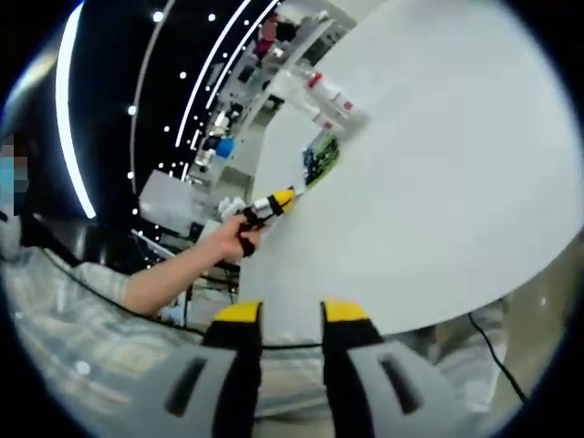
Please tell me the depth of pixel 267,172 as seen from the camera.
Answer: around 73.5 centimeters
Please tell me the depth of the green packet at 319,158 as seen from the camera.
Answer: around 42.2 centimeters
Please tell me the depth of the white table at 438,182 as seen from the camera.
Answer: around 17.2 centimeters
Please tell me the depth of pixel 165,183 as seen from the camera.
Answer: around 386.8 centimeters
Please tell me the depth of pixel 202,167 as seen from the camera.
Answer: around 470.3 centimeters
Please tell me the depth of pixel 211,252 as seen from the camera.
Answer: around 36.3 centimeters
